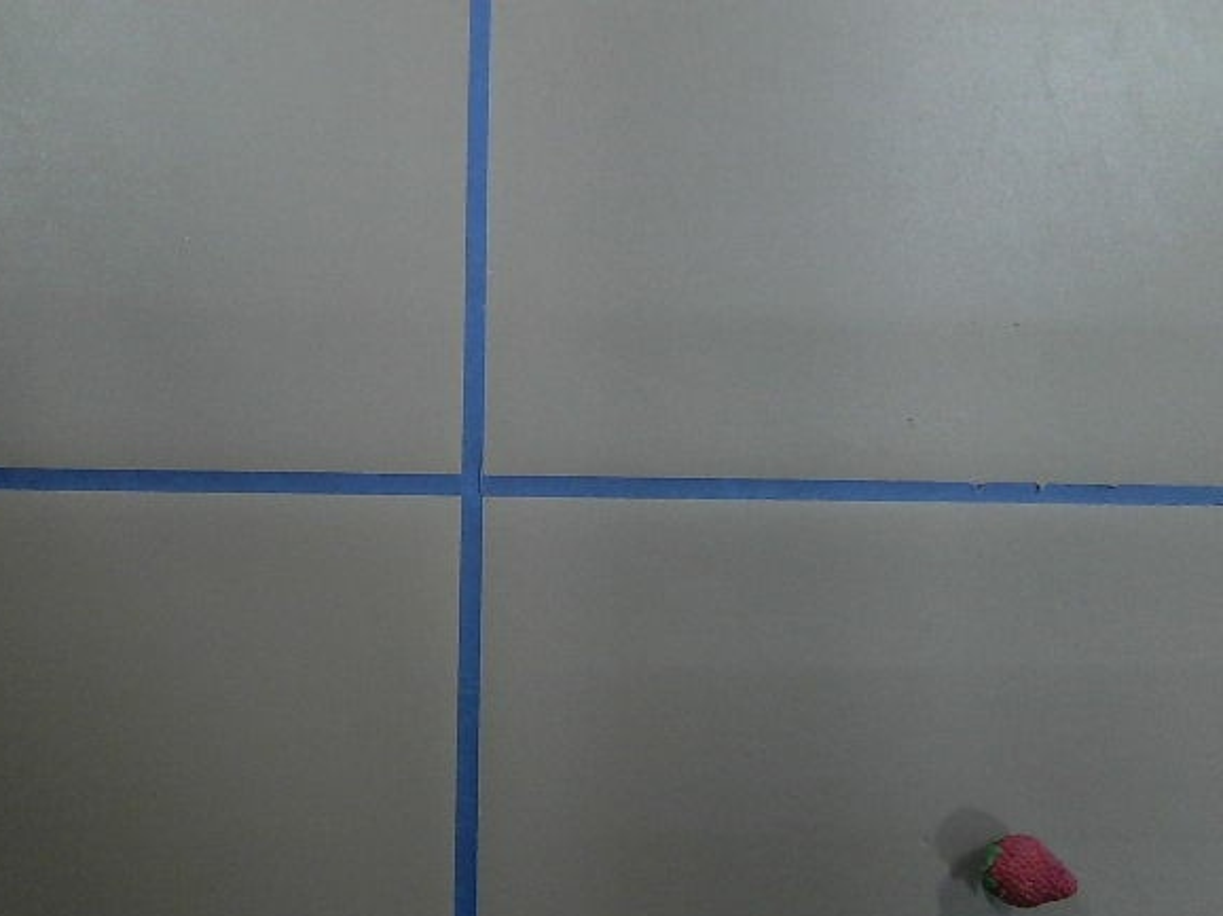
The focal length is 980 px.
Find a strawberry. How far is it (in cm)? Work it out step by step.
Pixel: (1023, 872)
Edges: (982, 870), (1067, 870)
Apparent size = 1067 − 982 = 85 px
True size ≈ 3.4 cm
Depth = focal length × true size ÷ apparent size = 980 × 3.4 ÷ 85 = 39.2 cm
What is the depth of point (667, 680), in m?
0.45
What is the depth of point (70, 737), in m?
0.43
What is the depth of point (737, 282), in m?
0.47
